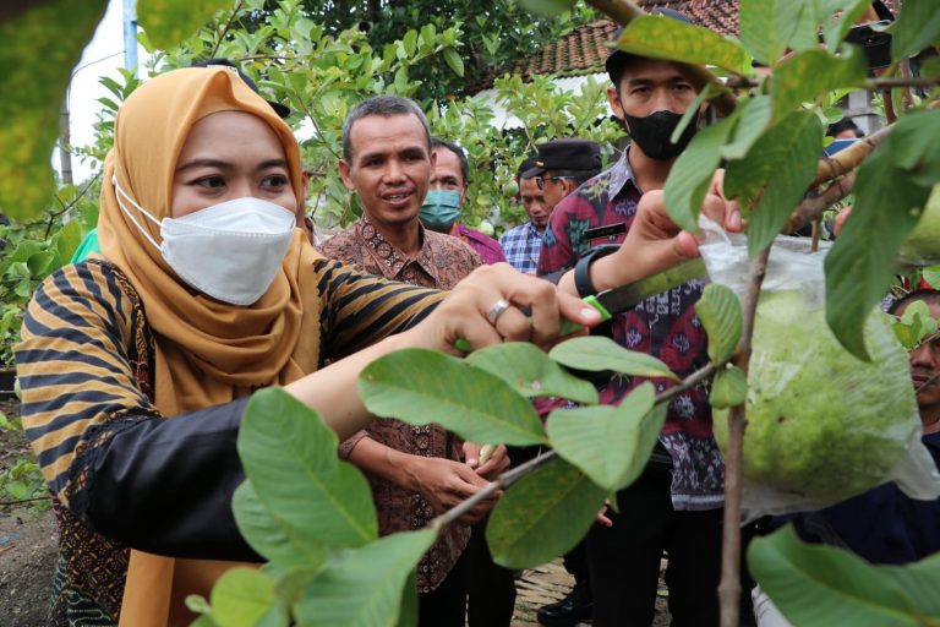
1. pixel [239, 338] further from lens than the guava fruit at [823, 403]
yep
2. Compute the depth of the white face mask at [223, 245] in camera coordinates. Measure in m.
1.23
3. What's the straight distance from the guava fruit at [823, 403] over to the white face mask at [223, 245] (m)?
0.60
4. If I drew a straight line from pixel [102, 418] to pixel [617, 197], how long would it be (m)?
0.75
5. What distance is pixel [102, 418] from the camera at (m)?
1.04
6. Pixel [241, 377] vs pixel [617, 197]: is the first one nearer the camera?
yep
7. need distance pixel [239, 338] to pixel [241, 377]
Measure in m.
0.04
